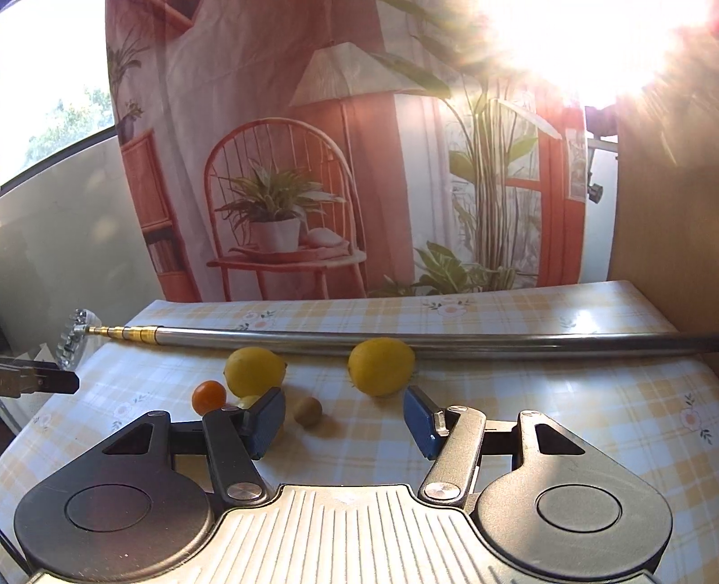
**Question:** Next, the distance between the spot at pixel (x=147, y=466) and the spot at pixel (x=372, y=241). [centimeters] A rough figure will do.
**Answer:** 73 centimeters

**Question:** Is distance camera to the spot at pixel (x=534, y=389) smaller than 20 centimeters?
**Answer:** No

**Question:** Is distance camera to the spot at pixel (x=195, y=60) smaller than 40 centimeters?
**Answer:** No

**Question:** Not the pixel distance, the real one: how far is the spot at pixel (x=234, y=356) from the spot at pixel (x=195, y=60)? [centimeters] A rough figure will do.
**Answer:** 78 centimeters

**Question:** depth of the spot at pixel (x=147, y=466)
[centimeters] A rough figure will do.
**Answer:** 6 centimeters

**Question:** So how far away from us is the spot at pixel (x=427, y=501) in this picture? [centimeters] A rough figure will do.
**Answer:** 5 centimeters

